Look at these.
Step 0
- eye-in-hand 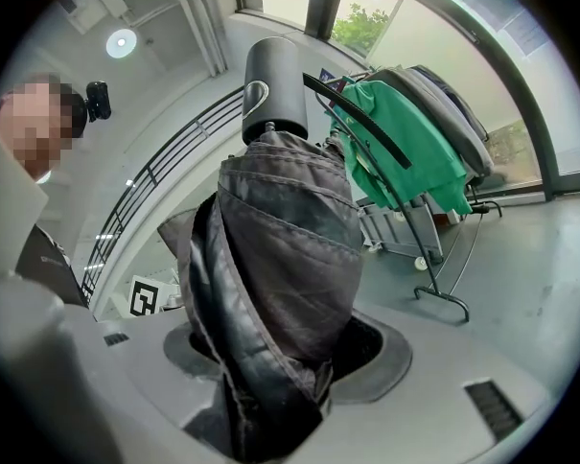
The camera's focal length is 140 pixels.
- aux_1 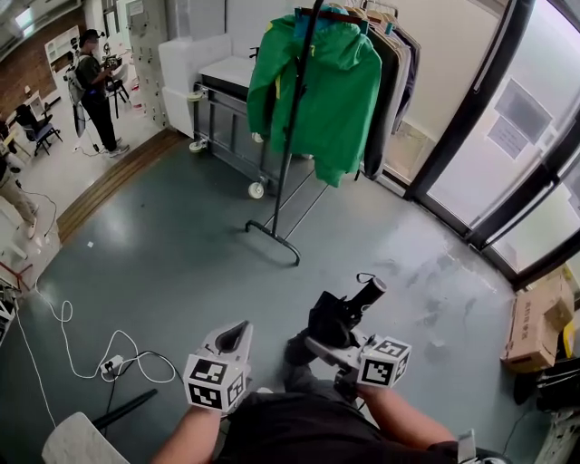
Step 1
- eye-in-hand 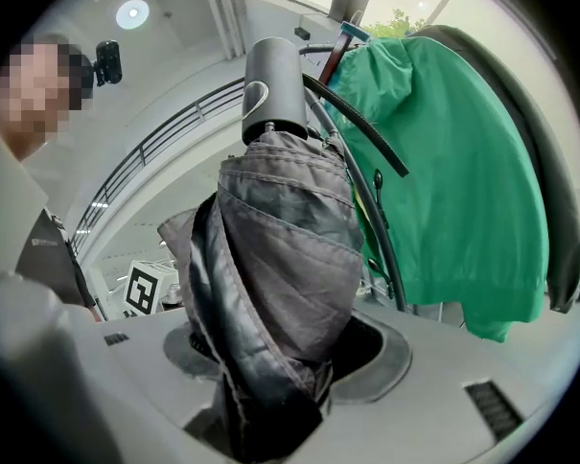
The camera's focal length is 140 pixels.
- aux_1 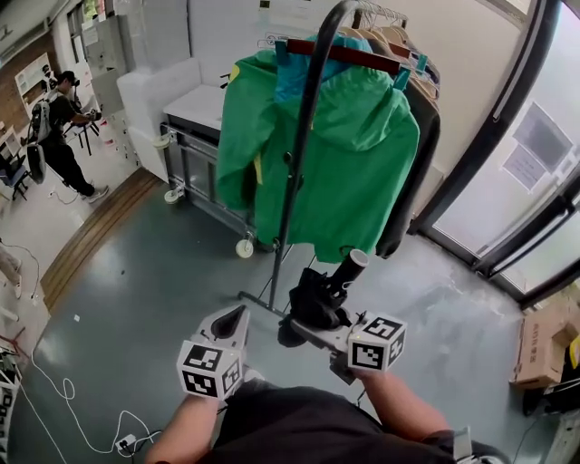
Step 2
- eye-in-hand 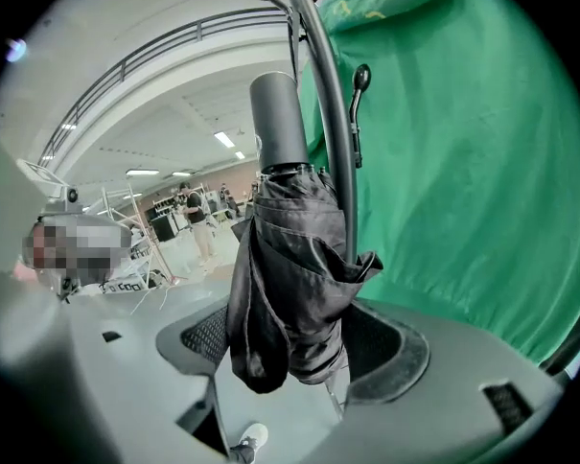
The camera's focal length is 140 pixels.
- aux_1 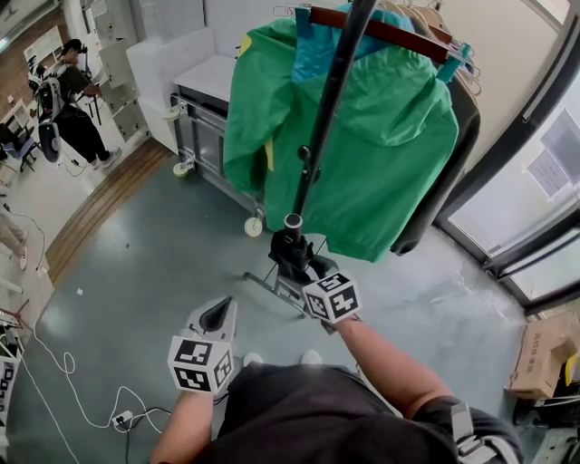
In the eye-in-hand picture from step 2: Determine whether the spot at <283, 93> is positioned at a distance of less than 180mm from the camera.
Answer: yes
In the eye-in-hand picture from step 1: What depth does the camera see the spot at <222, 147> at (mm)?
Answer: 1637mm
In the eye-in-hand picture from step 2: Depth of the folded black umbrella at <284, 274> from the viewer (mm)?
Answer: 81mm
